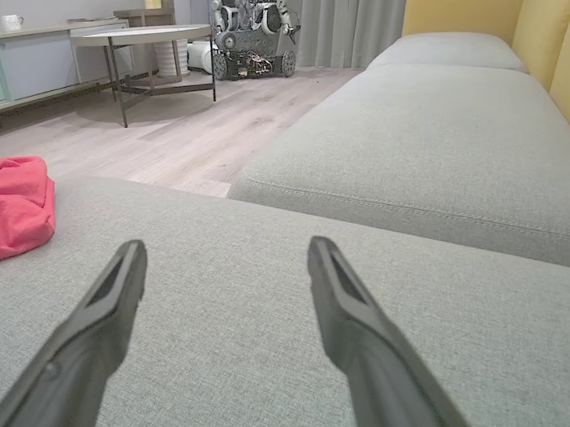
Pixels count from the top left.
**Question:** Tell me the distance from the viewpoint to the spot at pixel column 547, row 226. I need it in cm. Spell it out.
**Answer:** fifty-four centimetres

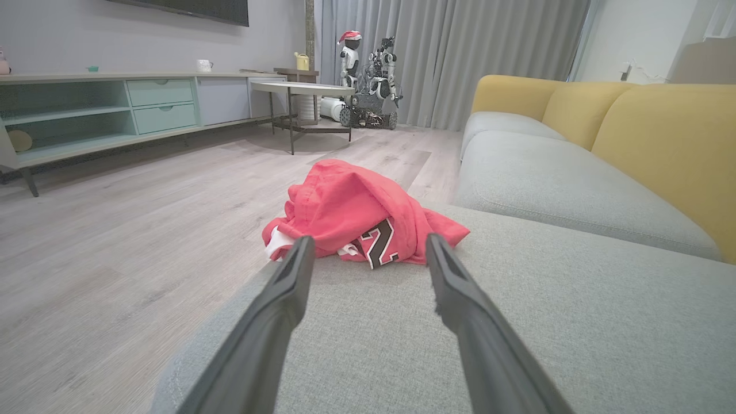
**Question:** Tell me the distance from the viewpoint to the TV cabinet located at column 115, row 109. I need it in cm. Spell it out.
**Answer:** one hundred forty-three centimetres

